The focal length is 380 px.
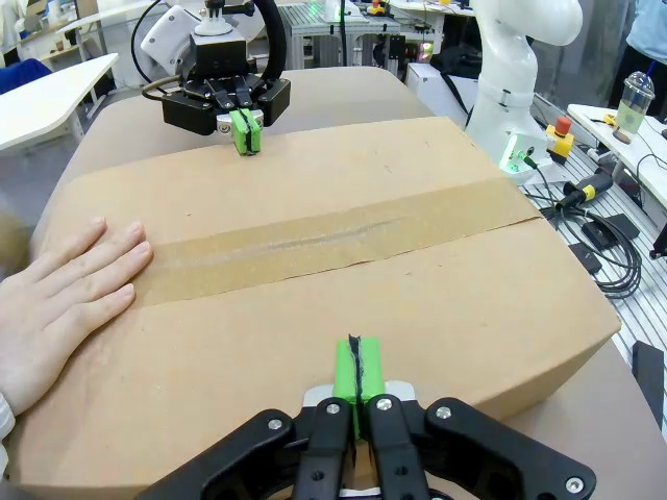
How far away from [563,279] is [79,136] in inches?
47.21

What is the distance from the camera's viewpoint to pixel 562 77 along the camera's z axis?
278.5cm

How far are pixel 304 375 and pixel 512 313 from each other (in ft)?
0.356

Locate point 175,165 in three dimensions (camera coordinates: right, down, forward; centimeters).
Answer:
(-12.6, -7.2, 28.3)

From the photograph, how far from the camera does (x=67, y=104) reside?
71.2 cm

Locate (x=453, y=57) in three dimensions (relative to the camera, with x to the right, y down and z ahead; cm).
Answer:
(65.0, -104.4, 175.2)

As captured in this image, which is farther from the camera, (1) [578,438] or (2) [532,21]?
(2) [532,21]

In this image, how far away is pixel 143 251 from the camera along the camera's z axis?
0.684ft

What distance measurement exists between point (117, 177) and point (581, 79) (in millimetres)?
3798

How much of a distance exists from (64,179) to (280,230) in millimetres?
448

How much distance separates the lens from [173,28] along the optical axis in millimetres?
318

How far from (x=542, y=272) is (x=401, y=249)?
3.36 inches

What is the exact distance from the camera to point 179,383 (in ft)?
0.527

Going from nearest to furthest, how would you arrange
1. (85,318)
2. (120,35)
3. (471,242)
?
(85,318) < (471,242) < (120,35)

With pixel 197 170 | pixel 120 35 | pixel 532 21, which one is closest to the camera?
pixel 197 170

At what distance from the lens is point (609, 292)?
0.472 m

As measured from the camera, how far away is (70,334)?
6.47 inches

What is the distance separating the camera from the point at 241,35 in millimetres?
319

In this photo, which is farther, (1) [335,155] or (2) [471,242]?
(1) [335,155]

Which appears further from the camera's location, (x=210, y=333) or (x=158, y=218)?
(x=158, y=218)

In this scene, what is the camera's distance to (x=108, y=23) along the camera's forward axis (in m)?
2.407

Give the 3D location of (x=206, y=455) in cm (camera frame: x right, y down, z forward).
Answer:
(-3.1, 5.0, 8.1)

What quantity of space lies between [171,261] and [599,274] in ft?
2.082
